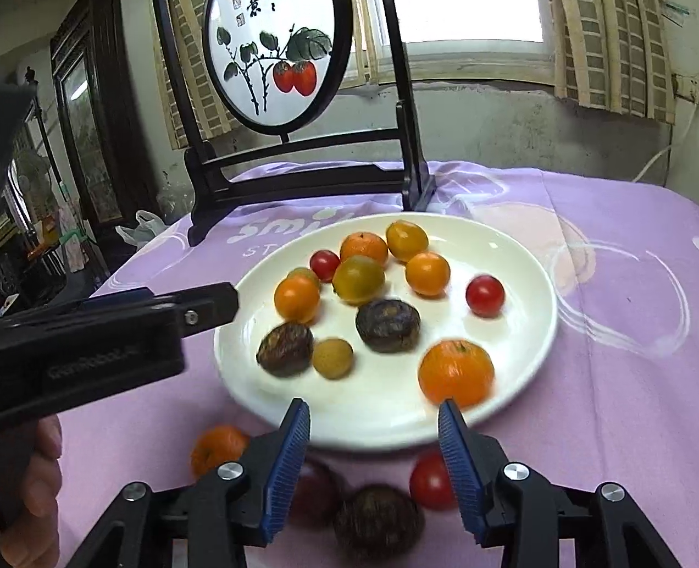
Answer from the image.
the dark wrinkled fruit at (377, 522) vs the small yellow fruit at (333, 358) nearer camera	The dark wrinkled fruit.
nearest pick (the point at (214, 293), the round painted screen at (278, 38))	The point at (214, 293).
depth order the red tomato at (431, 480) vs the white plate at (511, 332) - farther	The white plate.
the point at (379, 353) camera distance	9.1 inches.
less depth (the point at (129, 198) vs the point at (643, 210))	The point at (643, 210).
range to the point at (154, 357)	3.3 inches.
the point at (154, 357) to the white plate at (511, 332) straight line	8.4 inches.
